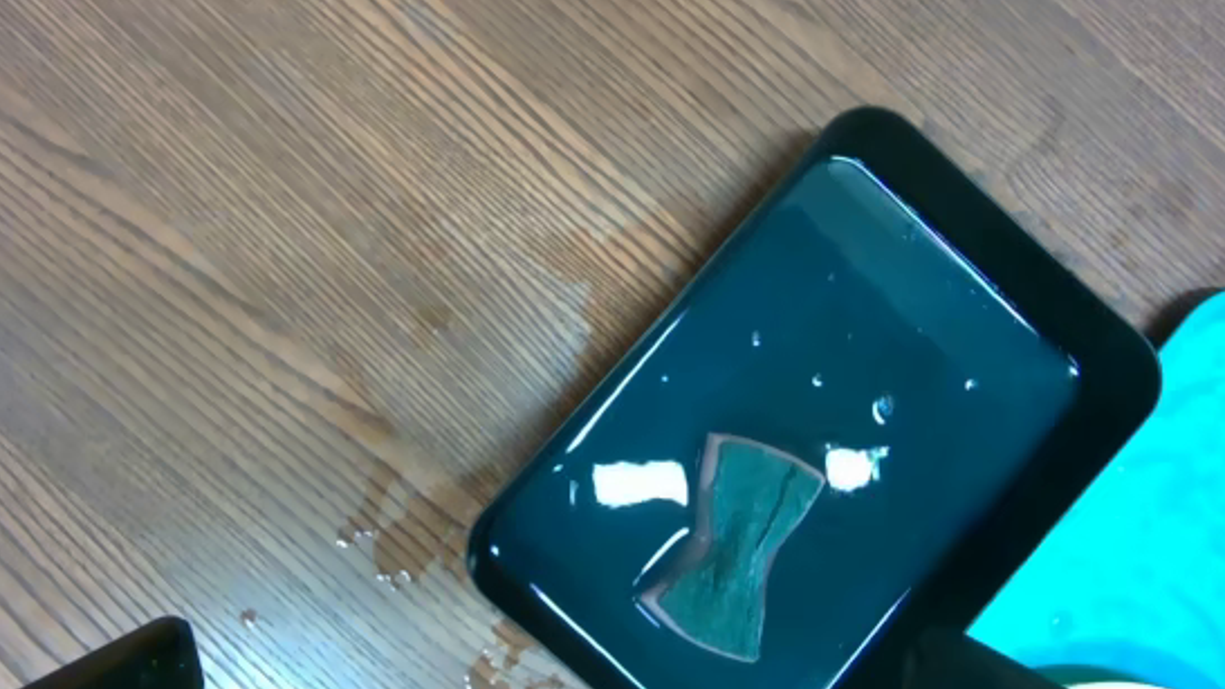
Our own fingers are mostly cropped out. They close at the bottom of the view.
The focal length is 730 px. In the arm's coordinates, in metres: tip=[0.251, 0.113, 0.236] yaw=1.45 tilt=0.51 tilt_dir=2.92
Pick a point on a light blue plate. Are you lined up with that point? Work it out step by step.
Light blue plate: pixel (1131, 602)
Where the gripper would land: (520, 499)
Error right in the image ≈ 0.292 m
Error up in the image ≈ -0.047 m
Image right, in the arm's axes = (cos(yaw), sin(yaw)) = (cos(1.45), sin(1.45)) = (0.121, 0.993)
Image up, in the arm's axes = (-sin(yaw), cos(yaw)) = (-0.993, 0.121)
Move = error right * image right + error up * image up = 0.292 * (0.121, 0.993) + (-0.047) * (-0.993, 0.121) = (0.082, 0.284) m
New position = tip + move = (0.251, 0.113) + (0.082, 0.284) = (0.333, 0.397) m
Distance to move = sqrt(0.082^2 + 0.284^2) = 0.296 m
Lined up (within 0.02 m)? 0.296 >= 0.02, so no
